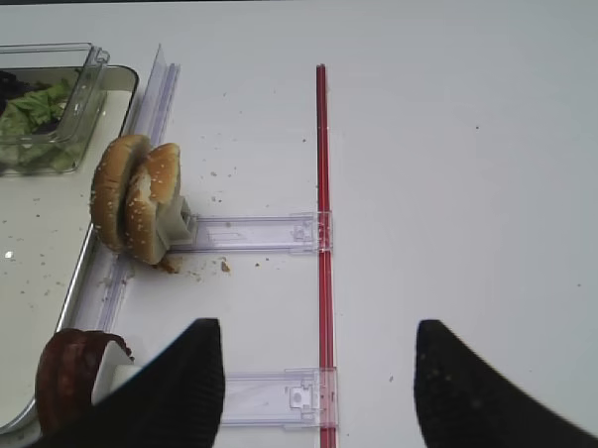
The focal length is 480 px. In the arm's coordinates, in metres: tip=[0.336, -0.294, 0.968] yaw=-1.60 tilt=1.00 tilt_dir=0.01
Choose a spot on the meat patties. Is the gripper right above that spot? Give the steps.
Meat patties: pixel (72, 379)
Spot straight below the gripper: below the picture
Offset right in the picture ≈ -0.146 m
Offset up in the picture ≈ 0.046 m
Picture right, in the arm's axes = (cos(yaw), sin(yaw)) = (cos(-1.60), sin(-1.60)) = (-0.029, -1.000)
Picture up, in the arm's axes = (-sin(yaw), cos(yaw)) = (1.000, -0.029)
Move = offset right × picture right + offset up × picture up = -0.146 × (-0.029, -1.000) + 0.046 × (1.000, -0.029) = (0.050, 0.145) m
Target = tip + move = (0.336, -0.294) + (0.050, 0.145) = (0.386, -0.149) m
Distance to move = √(0.050² + 0.145²) = 0.153 m
Lined up (within 0.02 m)? 0.153 ≥ 0.02, so no
